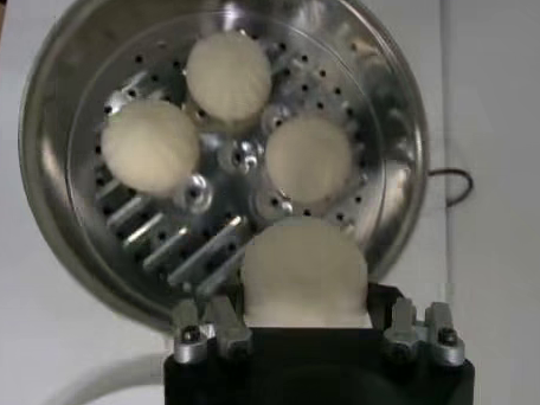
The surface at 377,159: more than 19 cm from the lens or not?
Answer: yes
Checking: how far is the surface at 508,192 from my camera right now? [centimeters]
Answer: 54.9
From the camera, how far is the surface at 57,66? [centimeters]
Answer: 28.5
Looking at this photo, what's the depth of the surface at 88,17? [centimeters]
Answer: 28.8
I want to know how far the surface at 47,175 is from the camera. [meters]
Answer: 0.285
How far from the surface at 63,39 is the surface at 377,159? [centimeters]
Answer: 26.9
